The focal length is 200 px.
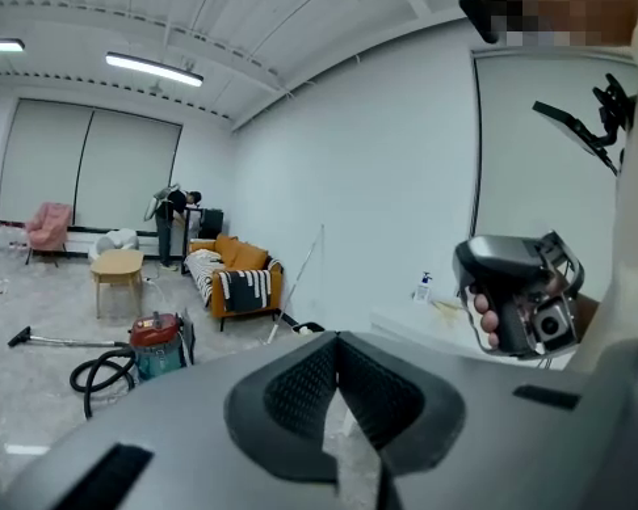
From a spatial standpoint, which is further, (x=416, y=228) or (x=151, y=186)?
(x=151, y=186)

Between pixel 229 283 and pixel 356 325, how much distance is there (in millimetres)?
1117

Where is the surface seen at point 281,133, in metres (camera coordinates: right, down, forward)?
(-0.501, -1.559, 2.273)

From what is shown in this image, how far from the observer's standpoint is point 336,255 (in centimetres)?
162.6

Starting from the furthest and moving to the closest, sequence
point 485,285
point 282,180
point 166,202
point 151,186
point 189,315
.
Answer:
point 151,186 → point 166,202 → point 282,180 → point 189,315 → point 485,285

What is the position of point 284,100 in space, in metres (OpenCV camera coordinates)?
(-0.516, -2.135, 2.289)

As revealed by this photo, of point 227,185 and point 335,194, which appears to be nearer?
point 335,194

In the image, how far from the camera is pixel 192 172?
329.2cm

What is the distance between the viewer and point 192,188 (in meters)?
3.360

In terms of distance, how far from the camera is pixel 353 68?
143.4cm

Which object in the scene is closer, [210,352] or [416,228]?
[416,228]

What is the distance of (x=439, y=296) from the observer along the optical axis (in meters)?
1.018

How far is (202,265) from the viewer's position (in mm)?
2333

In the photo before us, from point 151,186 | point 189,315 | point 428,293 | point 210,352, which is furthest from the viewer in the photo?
point 151,186

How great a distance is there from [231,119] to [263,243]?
2956mm

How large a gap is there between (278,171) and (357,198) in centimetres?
126.7

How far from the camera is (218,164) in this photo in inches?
139.52

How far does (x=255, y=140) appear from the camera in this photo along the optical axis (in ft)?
9.264

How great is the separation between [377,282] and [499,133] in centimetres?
127.5

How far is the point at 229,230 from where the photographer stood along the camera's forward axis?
11.348 ft

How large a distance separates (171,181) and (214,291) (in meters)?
2.887

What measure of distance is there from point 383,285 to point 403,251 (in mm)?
275

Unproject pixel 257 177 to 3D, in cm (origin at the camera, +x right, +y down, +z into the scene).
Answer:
(-88.6, -109.8, 267.3)
